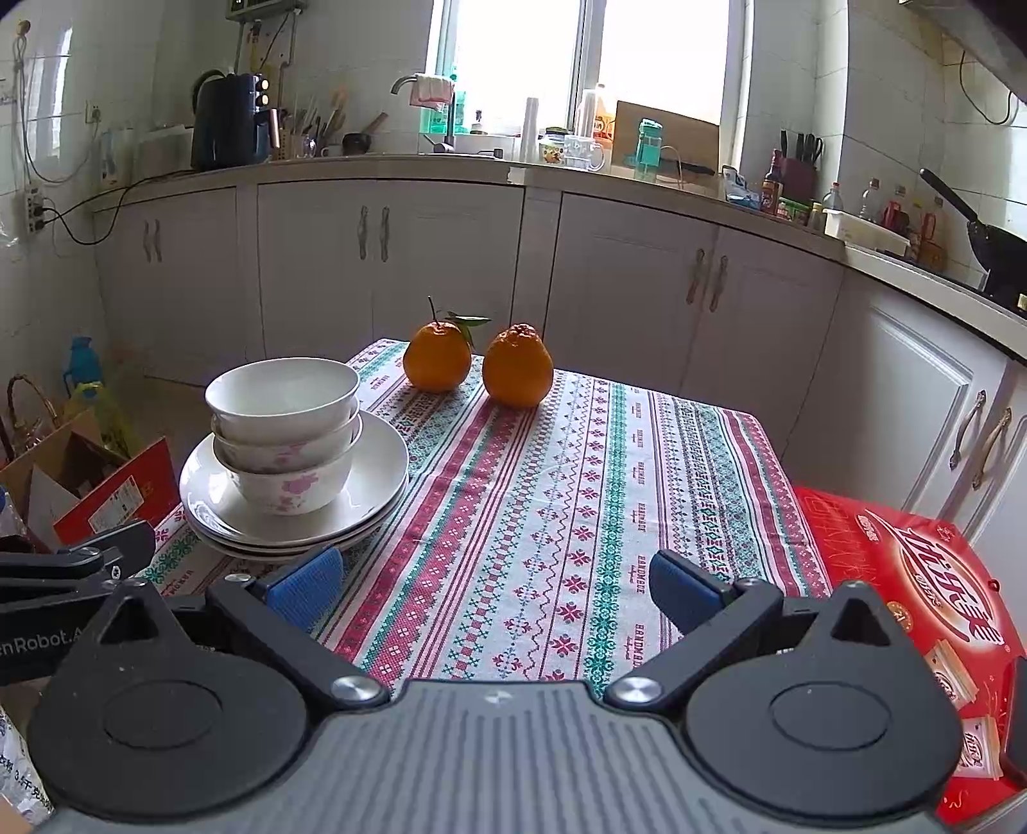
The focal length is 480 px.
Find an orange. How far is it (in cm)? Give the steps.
Pixel: (518, 363)
Edge pixels: (497, 337), (537, 404)
Size in the image = sqrt((537 - 497)^2 + (404 - 337)^2) = 78 px
True size ≈ 8.8 cm
Distance = focal length * true size / size in the image = 480 * 8.8 / 78 = 54.2 cm
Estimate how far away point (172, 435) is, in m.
1.374
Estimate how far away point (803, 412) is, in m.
1.144
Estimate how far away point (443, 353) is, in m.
0.532
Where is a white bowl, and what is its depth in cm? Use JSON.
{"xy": [276, 401], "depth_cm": 33.3}
